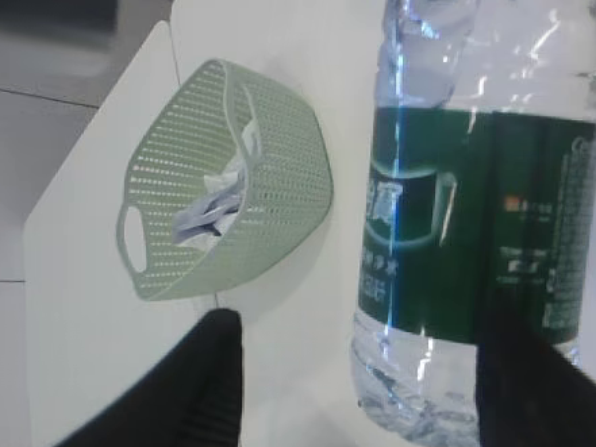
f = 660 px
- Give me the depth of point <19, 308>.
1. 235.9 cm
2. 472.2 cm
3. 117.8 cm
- 3.
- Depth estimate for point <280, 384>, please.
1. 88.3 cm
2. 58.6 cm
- 2.
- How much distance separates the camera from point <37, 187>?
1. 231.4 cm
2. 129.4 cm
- 2.
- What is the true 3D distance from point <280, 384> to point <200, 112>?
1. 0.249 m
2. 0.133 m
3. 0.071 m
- 1.
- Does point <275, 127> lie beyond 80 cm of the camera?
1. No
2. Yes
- 1.
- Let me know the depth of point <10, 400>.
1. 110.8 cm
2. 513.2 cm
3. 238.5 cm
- 1.
